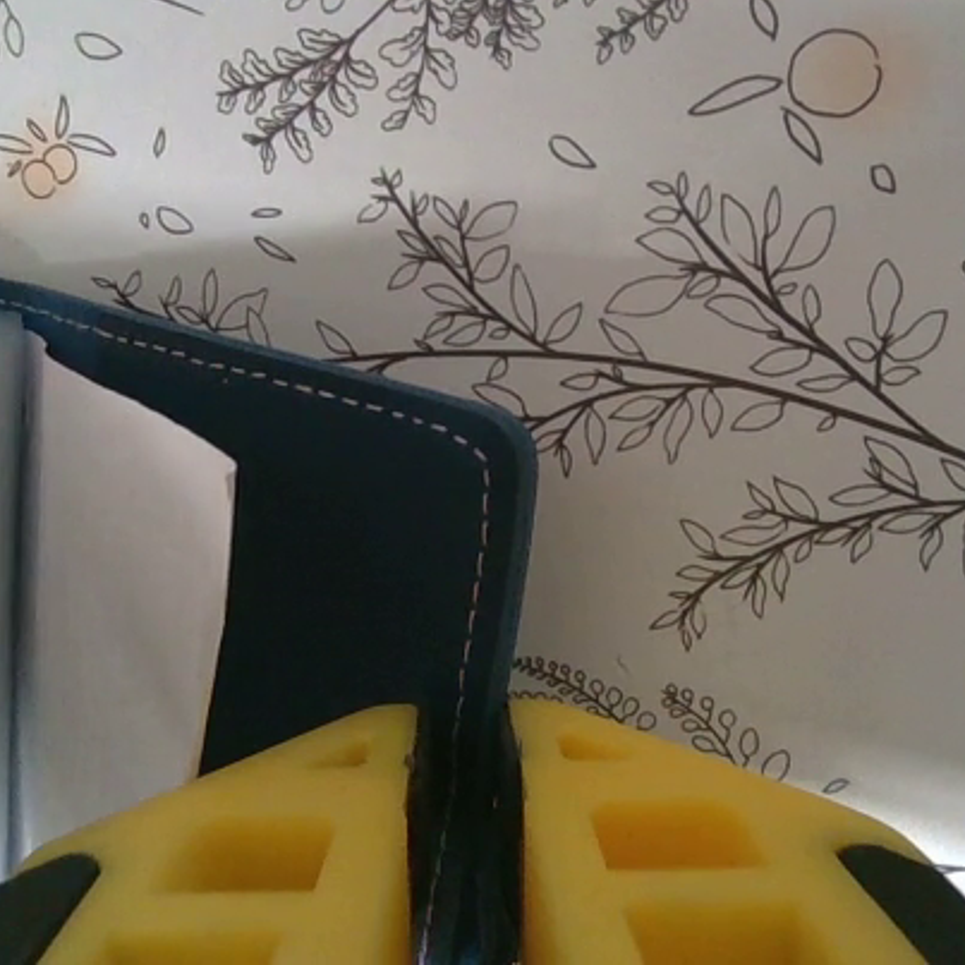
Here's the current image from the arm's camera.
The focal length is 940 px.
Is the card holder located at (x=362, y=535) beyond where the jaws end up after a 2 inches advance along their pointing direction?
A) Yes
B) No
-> B) No
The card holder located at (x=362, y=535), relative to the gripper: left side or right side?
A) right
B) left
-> B) left
